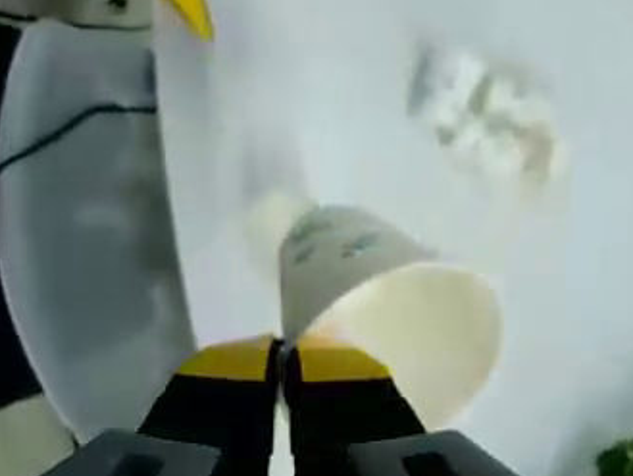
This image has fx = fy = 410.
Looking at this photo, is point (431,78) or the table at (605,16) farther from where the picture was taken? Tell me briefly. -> The table at (605,16) is more distant.
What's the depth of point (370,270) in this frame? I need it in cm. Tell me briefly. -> About 10.7 cm.
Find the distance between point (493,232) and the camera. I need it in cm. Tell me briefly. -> About 47.9 cm from the camera.
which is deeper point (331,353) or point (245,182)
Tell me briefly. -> Point (245,182), I'd say.
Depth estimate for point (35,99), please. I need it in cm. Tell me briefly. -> Roughly 27.3 cm from the viewpoint.
